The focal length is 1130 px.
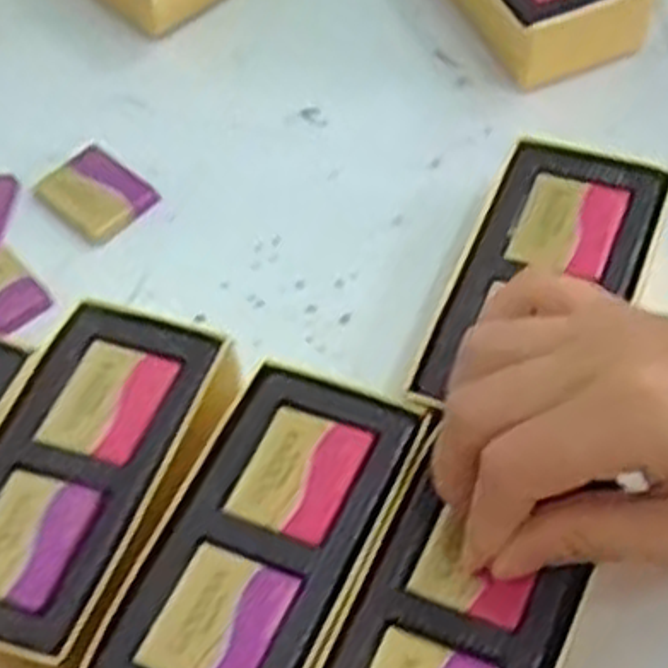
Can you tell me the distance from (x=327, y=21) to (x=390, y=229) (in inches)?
4.80

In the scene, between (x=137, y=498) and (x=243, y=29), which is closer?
(x=137, y=498)

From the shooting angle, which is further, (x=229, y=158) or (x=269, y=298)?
(x=229, y=158)

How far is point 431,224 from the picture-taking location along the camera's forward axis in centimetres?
41.9

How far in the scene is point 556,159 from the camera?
0.386 metres

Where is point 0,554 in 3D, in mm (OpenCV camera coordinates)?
(-94, 62, 311)

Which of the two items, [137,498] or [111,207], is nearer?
[137,498]

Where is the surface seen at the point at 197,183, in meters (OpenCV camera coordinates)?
(-0.052, -0.057, 0.438)

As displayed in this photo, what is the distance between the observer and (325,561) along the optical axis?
305 millimetres

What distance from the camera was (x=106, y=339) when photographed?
0.357 m

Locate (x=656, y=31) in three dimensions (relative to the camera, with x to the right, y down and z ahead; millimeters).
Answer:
(129, -119, 463)

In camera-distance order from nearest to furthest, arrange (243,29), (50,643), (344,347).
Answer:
(50,643) → (344,347) → (243,29)

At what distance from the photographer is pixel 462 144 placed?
44.1cm

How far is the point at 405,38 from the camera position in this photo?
48.1 centimetres

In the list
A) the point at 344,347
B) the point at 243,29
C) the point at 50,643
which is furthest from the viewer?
the point at 243,29

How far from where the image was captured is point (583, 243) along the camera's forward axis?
1.201 ft

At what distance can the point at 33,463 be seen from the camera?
1.087ft

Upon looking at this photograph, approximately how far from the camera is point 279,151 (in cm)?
44.8

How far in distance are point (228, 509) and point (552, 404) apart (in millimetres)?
100

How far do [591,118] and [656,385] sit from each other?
209 mm

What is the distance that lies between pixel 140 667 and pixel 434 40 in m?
0.296

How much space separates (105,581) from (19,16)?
29.8 cm

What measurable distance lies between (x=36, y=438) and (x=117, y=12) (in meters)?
0.242
